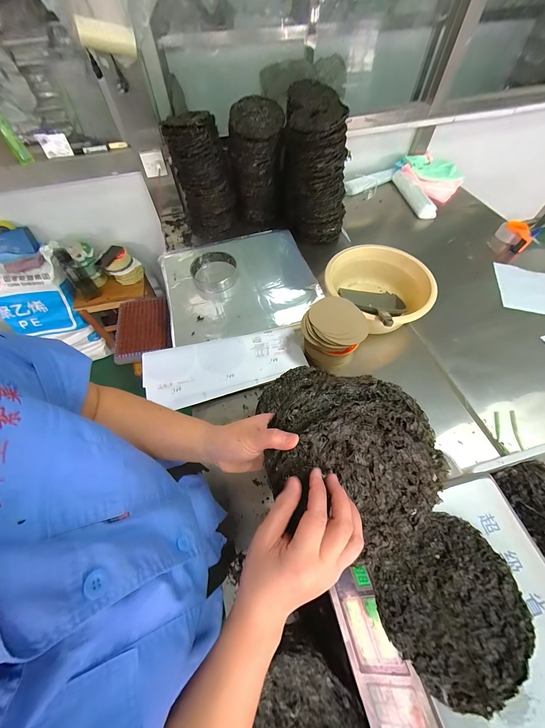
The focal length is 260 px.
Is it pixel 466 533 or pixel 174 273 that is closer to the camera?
pixel 466 533

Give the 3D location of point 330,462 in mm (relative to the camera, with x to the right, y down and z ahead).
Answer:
(65, 110, 294)

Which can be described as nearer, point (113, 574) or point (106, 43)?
point (113, 574)

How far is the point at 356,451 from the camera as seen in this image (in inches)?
11.64

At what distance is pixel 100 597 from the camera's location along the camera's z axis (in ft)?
0.630

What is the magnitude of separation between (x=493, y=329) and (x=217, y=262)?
107.1 cm

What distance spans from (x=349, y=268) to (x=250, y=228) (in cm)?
55.1

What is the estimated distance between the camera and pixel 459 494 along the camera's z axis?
1.423 ft

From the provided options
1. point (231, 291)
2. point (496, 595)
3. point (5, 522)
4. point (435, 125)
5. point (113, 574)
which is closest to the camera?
point (5, 522)

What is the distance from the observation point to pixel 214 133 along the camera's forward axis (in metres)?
1.012

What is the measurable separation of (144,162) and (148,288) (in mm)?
789

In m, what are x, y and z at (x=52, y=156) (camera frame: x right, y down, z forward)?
(-0.957, -0.904, 1.149)

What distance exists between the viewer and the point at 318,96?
94.3 cm

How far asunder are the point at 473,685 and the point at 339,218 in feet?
4.200

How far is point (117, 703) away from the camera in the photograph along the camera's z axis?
189 mm

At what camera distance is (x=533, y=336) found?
3.008 feet

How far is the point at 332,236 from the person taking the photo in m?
1.154

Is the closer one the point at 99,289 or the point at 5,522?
the point at 5,522

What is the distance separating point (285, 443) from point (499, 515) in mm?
391

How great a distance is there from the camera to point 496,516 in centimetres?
41.0

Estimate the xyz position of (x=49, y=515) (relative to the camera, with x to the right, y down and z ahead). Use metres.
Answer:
(-0.174, 0.119, 0.206)

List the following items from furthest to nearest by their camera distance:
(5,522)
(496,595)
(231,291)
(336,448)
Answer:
1. (231,291)
2. (496,595)
3. (336,448)
4. (5,522)

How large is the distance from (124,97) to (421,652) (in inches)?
69.44
